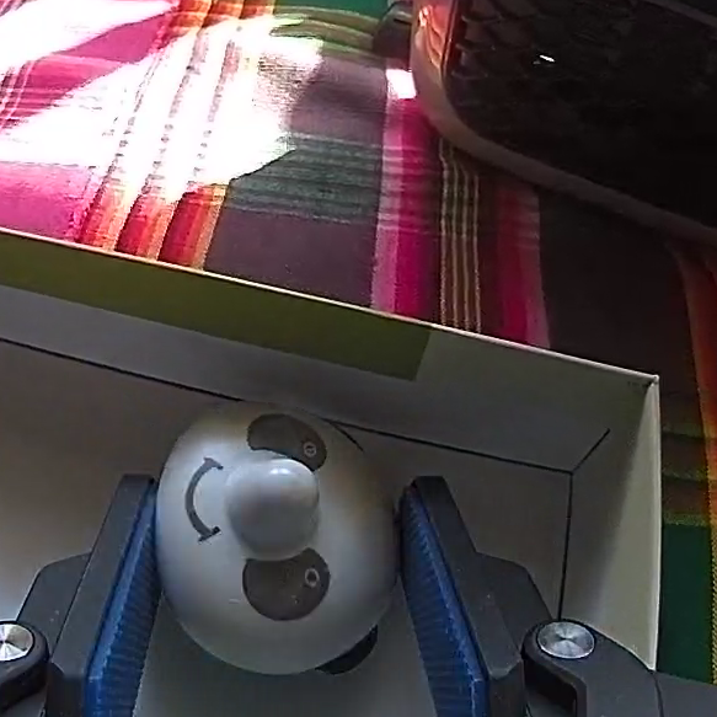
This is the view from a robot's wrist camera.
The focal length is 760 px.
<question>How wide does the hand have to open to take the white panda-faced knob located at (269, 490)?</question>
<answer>~0.5 inches</answer>
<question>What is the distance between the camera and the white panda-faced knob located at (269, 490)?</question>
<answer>~4.0 inches</answer>
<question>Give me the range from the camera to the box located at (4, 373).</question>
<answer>~5.5 inches</answer>
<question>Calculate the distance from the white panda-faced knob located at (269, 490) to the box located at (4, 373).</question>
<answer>~2.6 inches</answer>
